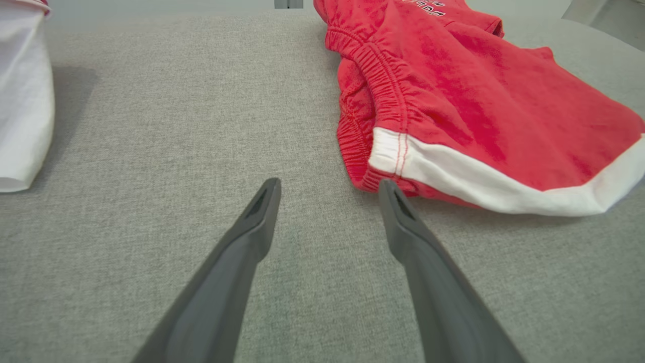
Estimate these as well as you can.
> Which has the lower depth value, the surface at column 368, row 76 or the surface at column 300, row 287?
The surface at column 300, row 287 sits closer.
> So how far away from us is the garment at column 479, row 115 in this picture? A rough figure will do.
Maybe 16cm.
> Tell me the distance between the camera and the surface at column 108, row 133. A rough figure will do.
About 16cm from the camera.
